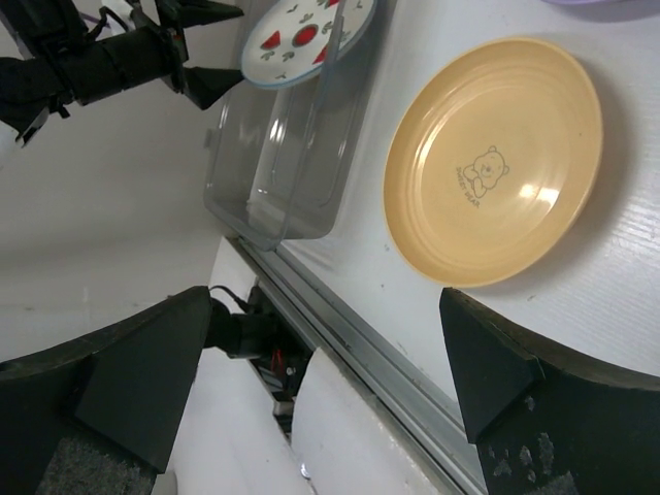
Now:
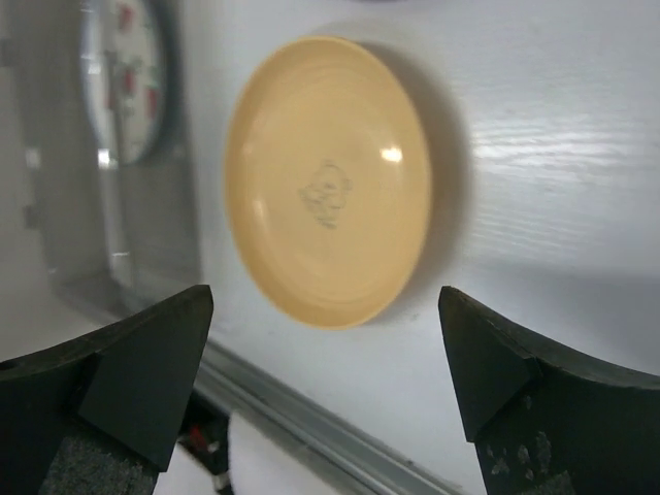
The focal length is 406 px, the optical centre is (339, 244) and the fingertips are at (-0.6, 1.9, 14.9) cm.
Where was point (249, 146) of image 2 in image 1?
[424, 120]
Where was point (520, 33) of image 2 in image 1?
out of view
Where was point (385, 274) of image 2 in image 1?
[513, 254]
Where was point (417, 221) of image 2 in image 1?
[564, 211]
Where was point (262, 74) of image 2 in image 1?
[462, 62]
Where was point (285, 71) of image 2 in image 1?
[483, 64]
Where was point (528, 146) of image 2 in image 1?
out of view
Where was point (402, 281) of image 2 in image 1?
[526, 263]
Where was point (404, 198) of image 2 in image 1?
[555, 192]
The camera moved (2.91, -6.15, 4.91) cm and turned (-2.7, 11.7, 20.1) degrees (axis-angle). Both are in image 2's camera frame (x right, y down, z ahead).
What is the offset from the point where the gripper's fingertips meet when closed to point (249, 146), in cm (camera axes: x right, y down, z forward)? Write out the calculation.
Same point in image 1: (424, 120)
Lens distortion: small
Without the rotation = (424, 120) rotated by (2.7, -11.7, -20.1) degrees = (291, 93)
Parallax in y = 93 - 146 = -53 px
Pixels from centre = 93 - 244 = -151 px
Depth = (focal length × move down - pixels from centre × move ahead) / parallax = (406 × (-6.15) - (-151) × 4.91) / (-53) = (-2496.9 - (-741.41)) / (-53) = -1755.49 / (-53) = 33.1 cm
Right of the camera = (x - centre x) × depth / focal length = (249 - 339) × 33.1 / 406 = -7.3 cm
Down from the camera = (y - centre y) × depth / focal length = (146 - 244) × 33.1 / 406 = -8.0 cm
Offset = (right, down, depth) - fingertips = (-7.3, -8.0, 33.1) - (-0.6, 1.9, 14.9) = (-6.7, -9.9, 18.2) cm
Between the fingers? no
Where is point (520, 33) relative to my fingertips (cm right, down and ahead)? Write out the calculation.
Same point in image 1: out of view, so can't triangulate
Depth ≈ 19.4 cm
Right of the camera ≈ 8.8 cm
Down from the camera ≈ -10.2 cm
Offset = (right, down, depth) - fingertips = (8.8, -10.2, 19.4) - (-0.6, 1.9, 14.9) = (9.4, -12.1, 4.5) cm
Between the fingers? no
